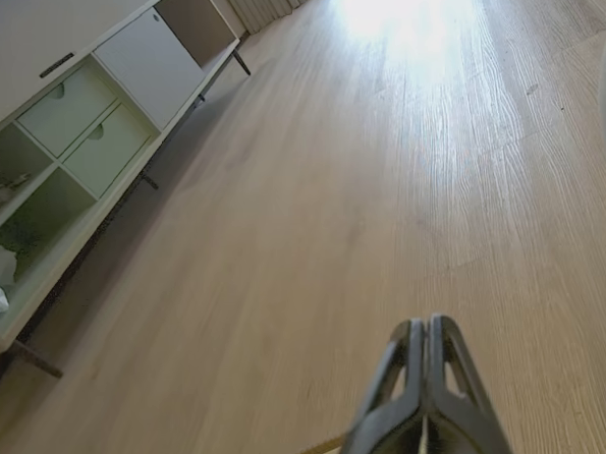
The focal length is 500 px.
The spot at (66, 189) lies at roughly 164.3 centimetres from the camera.
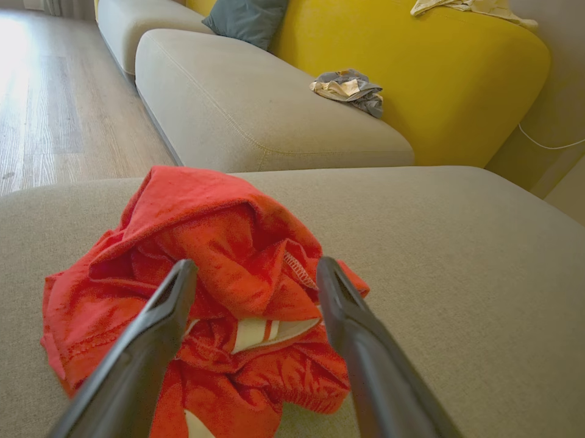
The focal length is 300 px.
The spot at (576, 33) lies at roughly 87.4 centimetres from the camera.
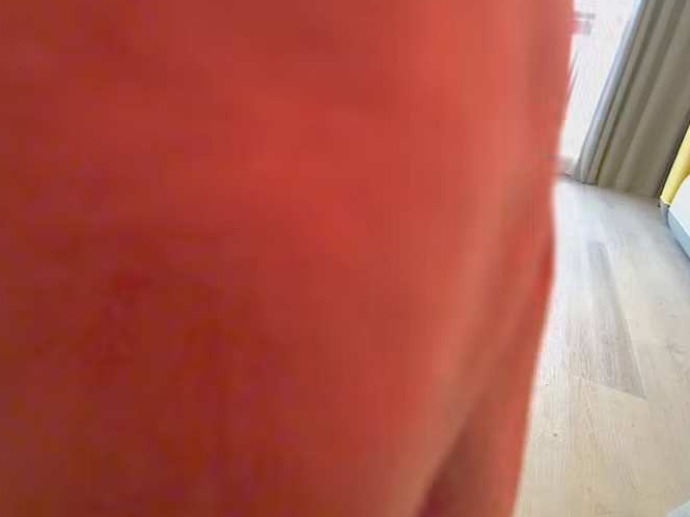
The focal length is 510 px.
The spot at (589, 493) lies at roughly 93.9 centimetres from the camera.
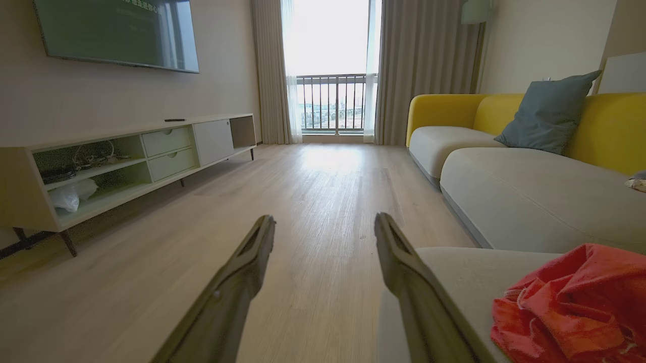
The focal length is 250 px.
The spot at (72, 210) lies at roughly 108.9 centimetres from the camera.
